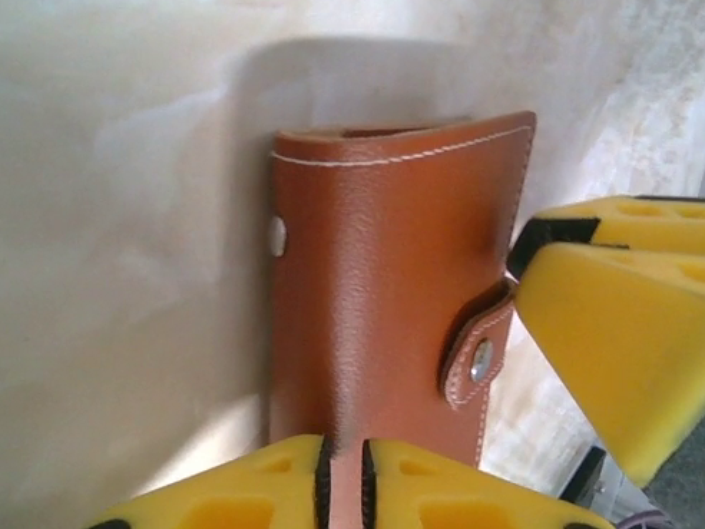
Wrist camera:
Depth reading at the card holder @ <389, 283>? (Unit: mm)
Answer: 95 millimetres
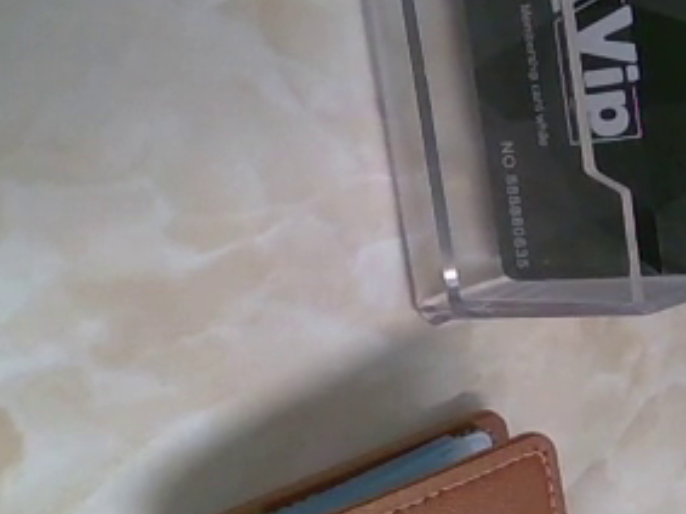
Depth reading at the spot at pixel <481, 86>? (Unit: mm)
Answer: 202 millimetres
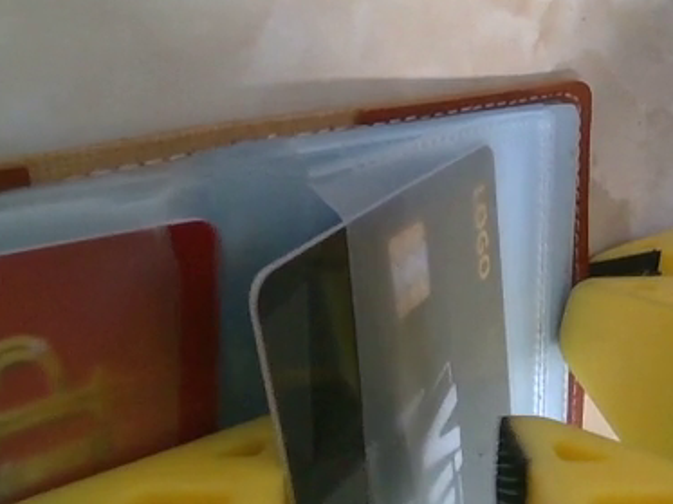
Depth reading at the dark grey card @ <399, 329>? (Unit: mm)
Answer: 95 millimetres
